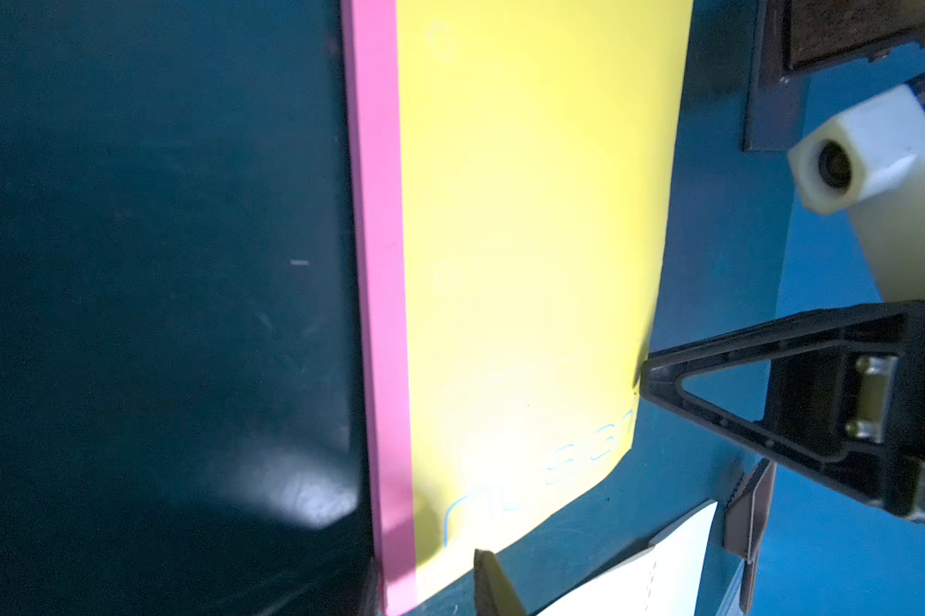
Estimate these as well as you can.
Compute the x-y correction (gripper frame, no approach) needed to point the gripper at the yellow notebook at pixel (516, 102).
Right 0.9 inches; up 3.8 inches.

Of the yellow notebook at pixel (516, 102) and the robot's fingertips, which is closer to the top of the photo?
The yellow notebook at pixel (516, 102).

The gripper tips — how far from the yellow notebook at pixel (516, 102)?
4.4 inches.

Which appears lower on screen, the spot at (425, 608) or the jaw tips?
The spot at (425, 608).

